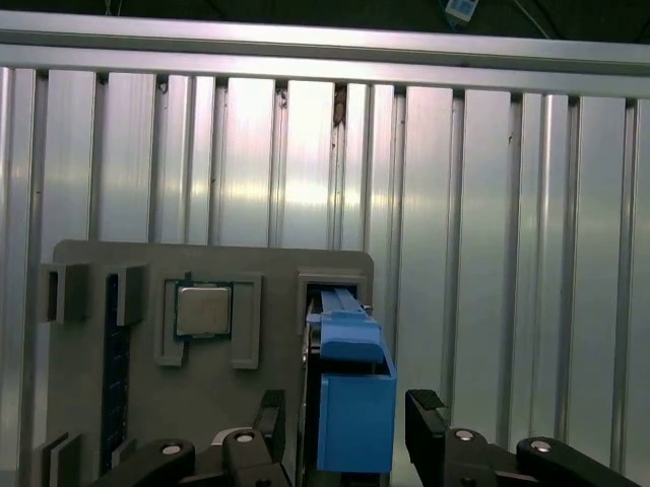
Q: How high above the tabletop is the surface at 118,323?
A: 1.3 inches
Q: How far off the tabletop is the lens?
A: 10.6 inches
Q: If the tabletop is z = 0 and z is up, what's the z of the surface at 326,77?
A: 0.0 inches
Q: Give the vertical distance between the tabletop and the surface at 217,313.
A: 0.7 inches
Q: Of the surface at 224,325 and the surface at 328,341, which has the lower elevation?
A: The surface at 224,325
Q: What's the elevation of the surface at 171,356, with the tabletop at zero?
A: 0.7 inches
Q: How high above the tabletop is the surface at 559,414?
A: 0.0 inches
